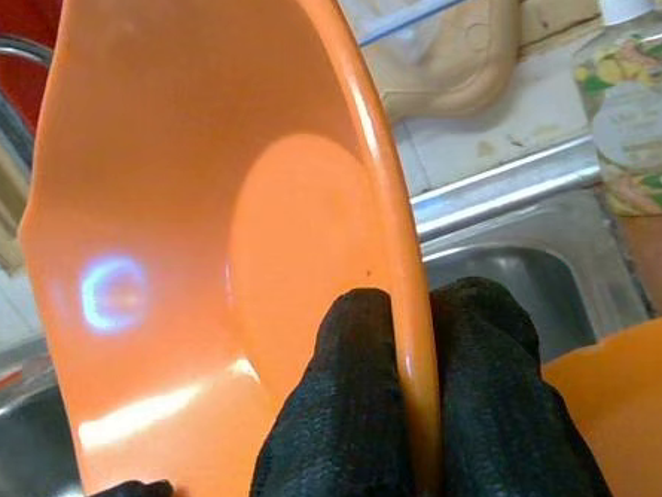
Query: What depth would a depth sensor at the camera report for pixel [394, 253] (metres)? Tell me briefly.
Result: Relative to the camera, pixel [394, 253] sits at a depth of 0.070 meters.
Query: Pixel [482, 438]: more than 0.03 meters from the lens or not?
Result: yes
Query: Range to pixel [100, 204] (metres)? Tell me briefly.
Result: Measured from the camera, pixel [100, 204] is 0.226 meters away.
Query: Say the depth of pixel [551, 179]. (in metres) Tell me briefly.
Result: Pixel [551, 179] has a depth from the camera of 0.489 meters.
